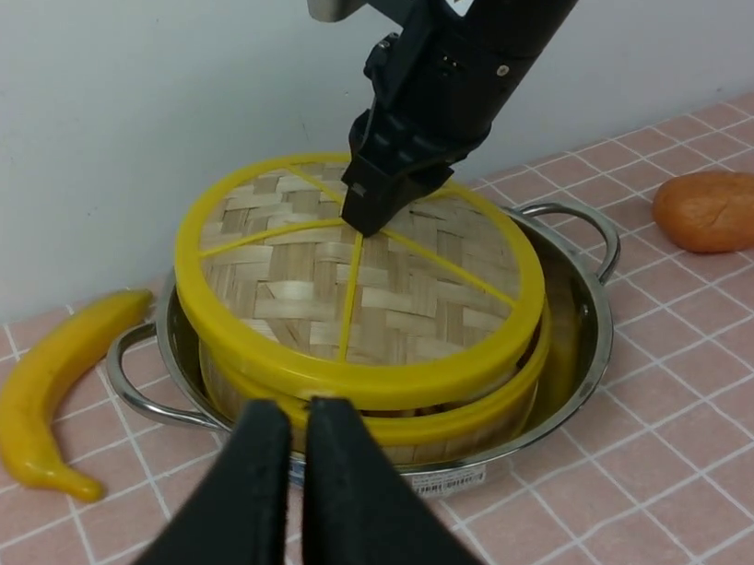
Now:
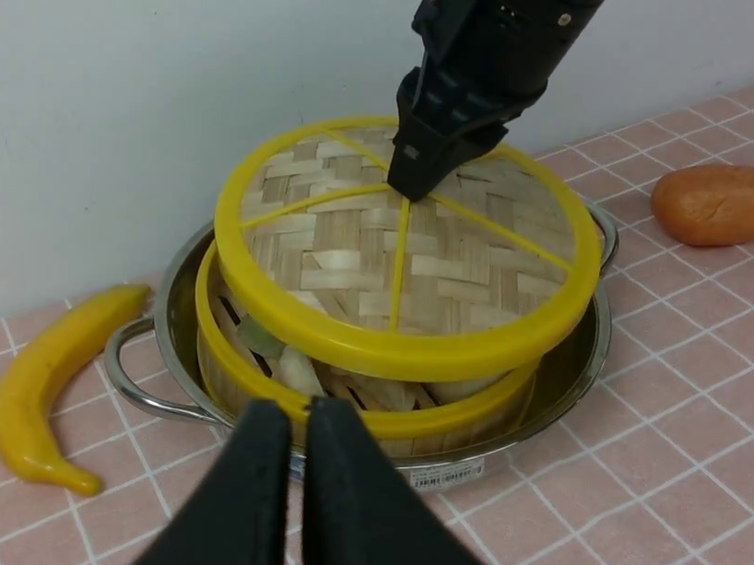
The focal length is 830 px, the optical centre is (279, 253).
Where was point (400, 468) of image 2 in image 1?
[402, 473]
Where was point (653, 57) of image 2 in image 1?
[654, 64]
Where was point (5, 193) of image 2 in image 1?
[8, 199]
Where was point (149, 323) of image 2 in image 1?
[151, 328]
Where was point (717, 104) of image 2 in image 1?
[719, 110]
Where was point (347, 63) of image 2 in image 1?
[349, 69]
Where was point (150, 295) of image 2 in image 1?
[152, 300]
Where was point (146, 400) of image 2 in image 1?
[147, 406]
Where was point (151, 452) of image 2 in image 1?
[153, 458]
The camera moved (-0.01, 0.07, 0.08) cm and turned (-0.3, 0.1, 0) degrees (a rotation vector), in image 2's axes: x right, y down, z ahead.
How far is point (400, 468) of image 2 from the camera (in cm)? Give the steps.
In image 1: (402, 473)
Lens distortion: small
Without the rotation = (402, 473) rotated by (0.3, -0.1, 0) degrees = (400, 468)
Disparity in x = 400 - 400 = 0 px, too small to triangulate
Estimated depth ≈ 40.8 cm
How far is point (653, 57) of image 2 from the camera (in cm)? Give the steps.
In image 1: (654, 64)
Lens distortion: small
Without the rotation = (654, 64) rotated by (0.3, -0.1, 0) degrees = (653, 60)
Disparity in y = 60 - 57 = 3 px, too small to triangulate
Estimated depth ≈ 75.4 cm
